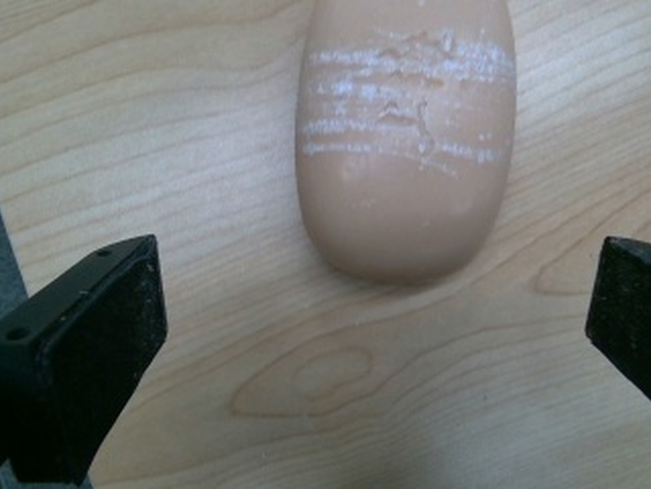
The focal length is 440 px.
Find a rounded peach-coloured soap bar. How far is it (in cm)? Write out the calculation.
Pixel: (407, 133)
Endpoints: (296, 141), (511, 141)
Size in pixels = 511 - 296 = 215 px
Actual size ~ 5.5 cm
Distance = focal length * actual size / size in pixels = 440 * 5.5 / 215 = 11.3 cm
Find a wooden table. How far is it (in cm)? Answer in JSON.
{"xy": [206, 153], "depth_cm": 13.5}
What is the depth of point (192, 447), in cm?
13.3
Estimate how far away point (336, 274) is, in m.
0.13
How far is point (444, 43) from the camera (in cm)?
10.8
